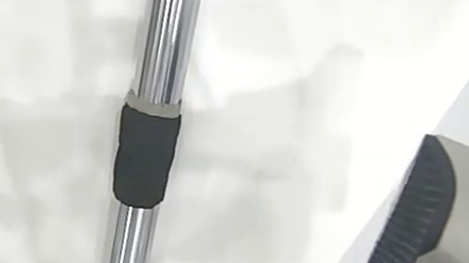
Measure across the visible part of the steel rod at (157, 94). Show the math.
Real span ≈ 1.8 cm
Edges: (129, 90), (181, 99)
Span in the image = √((181 - 129)² + (99 - 90)²) = 53 px
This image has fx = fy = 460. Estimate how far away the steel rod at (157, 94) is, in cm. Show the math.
Distance from the camera = focal length · real span / span in the image = 460 · 1.8 / 53 = 15.6 cm
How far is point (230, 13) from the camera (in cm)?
15.0
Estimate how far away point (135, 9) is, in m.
0.149
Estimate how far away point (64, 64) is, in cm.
15.4
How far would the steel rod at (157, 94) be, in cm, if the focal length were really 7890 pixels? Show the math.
Distance from the camera = focal length · real span / span in the image = 7890 · 1.8 / 53 = 268.0 cm
